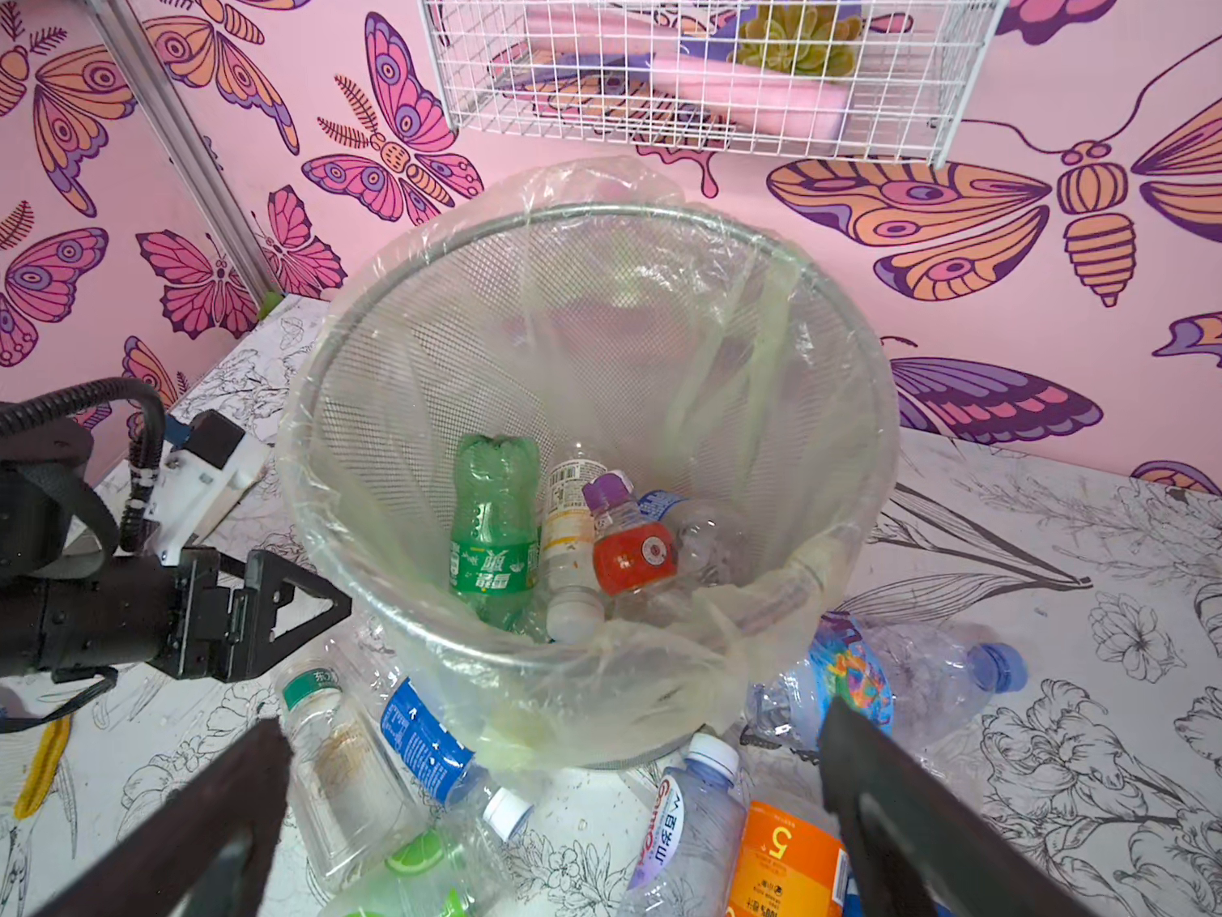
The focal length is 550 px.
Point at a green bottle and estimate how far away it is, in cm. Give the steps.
Position in the image: (490, 531)
Edge pixels: (452, 531), (537, 534)
Size in the image = sqrt((537 - 452)**2 + (534 - 531)**2) = 85 px
Actual size ~ 5.7 cm
Depth = focal length * actual size / size in the image = 550 * 5.7 / 85 = 36.9 cm
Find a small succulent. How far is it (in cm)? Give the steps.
Position in the image: (798, 38)
Edge pixels: (752, 19), (851, 42)
Size in the image = sqrt((851 - 752)**2 + (42 - 19)**2) = 102 px
Actual size ~ 5.0 cm
Depth = focal length * actual size / size in the image = 550 * 5.0 / 102 = 27.0 cm
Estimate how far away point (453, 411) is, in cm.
36.9
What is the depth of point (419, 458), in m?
0.344
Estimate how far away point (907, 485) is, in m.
0.517
